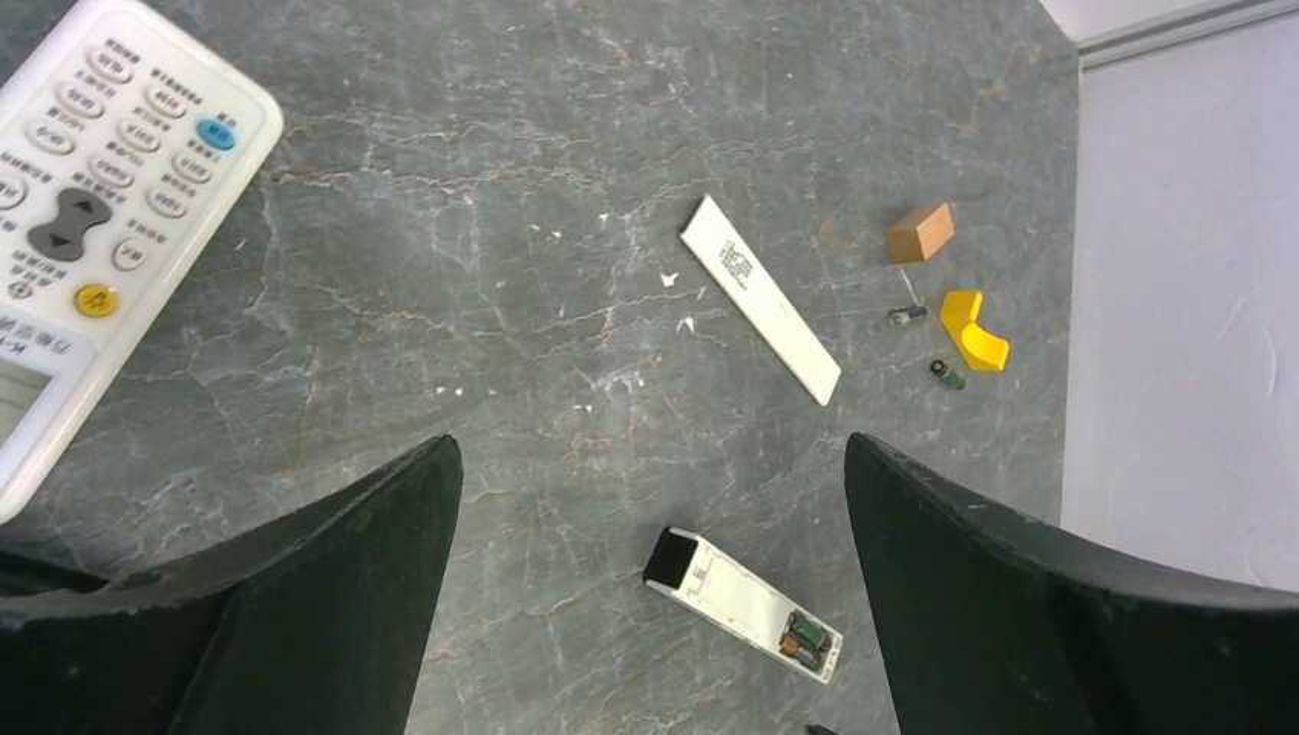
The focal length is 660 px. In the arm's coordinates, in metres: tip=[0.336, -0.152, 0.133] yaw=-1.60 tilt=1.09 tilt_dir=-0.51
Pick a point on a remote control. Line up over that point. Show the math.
Remote control: pixel (141, 129)
Where the gripper would land: (430, 427)
Gap right in the picture ≈ -0.086 m
Gap up in the picture ≈ 0.081 m
Picture right, in the arm's axes = (cos(yaw), sin(yaw)) = (cos(-1.60), sin(-1.60)) = (-0.029, -1.000)
Picture up, in the arm's axes = (-sin(yaw), cos(yaw)) = (1.000, -0.029)
Move = gap right · picture right + gap up · picture up = -0.086 · (-0.029, -1.000) + 0.081 · (1.000, -0.029) = (0.083, 0.084) m
Target = tip + move = (0.336, -0.152) + (0.083, 0.084) = (0.419, -0.068) m
Distance to move = √(0.083² + 0.084²) = 0.118 m
Already lined up (within 0.02 m)? 0.118 ≥ 0.02, so no
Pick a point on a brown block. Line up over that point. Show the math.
Brown block: pixel (922, 230)
Where the gripper would land: (430, 427)
Gap right in the picture ≈ 0.323 m
Gap up in the picture ≈ 0.114 m
Picture right, in the arm's axes = (cos(yaw), sin(yaw)) = (cos(-1.60), sin(-1.60)) = (-0.029, -1.000)
Picture up, in the arm's axes = (-sin(yaw), cos(yaw)) = (1.000, -0.029)
Move = gap right · picture right + gap up · picture up = 0.323 · (-0.029, -1.000) + 0.114 · (1.000, -0.029) = (0.105, -0.326) m
Target = tip + move = (0.336, -0.152) + (0.105, -0.326) = (0.441, -0.478) m
Distance to move = √(0.105² + (-0.326)²) = 0.342 m
Already lined up (within 0.02 m)? 0.342 ≥ 0.02, so no
